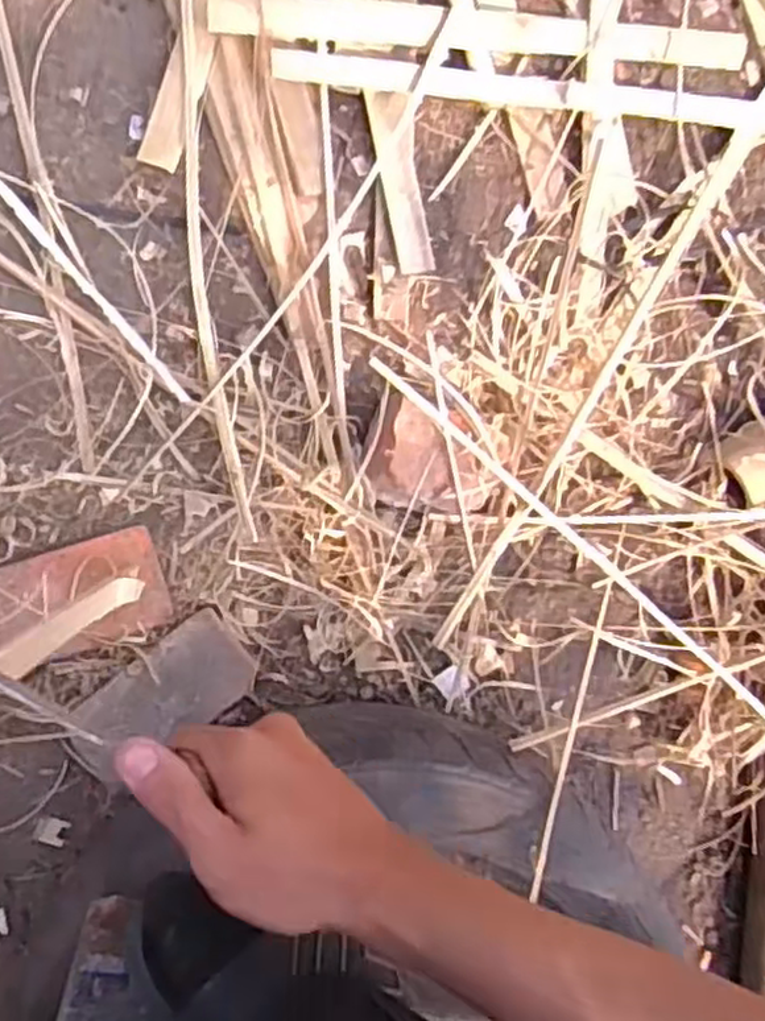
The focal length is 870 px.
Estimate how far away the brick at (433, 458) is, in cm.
76.4
